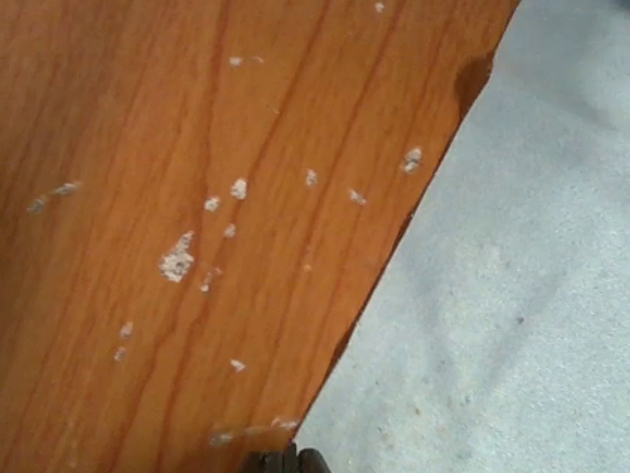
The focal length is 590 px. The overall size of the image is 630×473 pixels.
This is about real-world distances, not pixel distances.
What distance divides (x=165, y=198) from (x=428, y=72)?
53mm

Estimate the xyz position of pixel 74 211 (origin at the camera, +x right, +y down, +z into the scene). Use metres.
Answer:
(-0.043, -0.004, 0.102)

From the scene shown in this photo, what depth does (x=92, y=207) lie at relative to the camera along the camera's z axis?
0.337 feet

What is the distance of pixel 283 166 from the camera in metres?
0.106

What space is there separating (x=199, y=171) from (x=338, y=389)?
46 millimetres

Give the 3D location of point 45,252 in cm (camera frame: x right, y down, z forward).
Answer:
(-4.8, 0.3, 10.1)

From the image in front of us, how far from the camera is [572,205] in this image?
4.27 inches

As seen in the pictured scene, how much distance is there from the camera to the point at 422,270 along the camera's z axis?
105mm

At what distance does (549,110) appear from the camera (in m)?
0.111

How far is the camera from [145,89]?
10.7cm

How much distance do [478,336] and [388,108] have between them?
0.044 m

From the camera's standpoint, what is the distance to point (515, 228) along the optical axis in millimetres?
107

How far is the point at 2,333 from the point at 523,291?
0.092 meters

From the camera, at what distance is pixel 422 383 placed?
0.101 m

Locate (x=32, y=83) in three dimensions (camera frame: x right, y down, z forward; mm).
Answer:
(-52, -28, 106)

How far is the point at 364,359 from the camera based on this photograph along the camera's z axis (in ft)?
0.332

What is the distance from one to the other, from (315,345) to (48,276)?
49 millimetres

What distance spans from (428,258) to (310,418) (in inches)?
1.37
